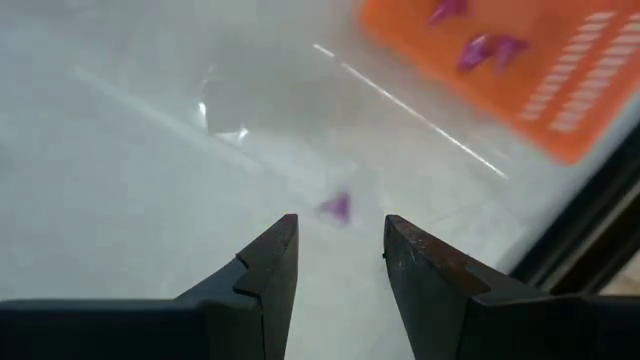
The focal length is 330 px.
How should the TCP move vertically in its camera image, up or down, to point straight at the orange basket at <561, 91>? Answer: In the picture, up.
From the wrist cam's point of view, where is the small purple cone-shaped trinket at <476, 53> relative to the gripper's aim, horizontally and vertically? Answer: 9.2 centimetres right and 5.8 centimetres up should do it.
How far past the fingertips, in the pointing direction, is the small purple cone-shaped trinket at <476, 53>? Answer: About 12.9 centimetres, forward only.
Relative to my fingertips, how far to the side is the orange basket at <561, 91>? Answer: Maybe 14.3 centimetres right.
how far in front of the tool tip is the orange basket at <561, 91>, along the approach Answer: 11.5 centimetres along the approach axis.
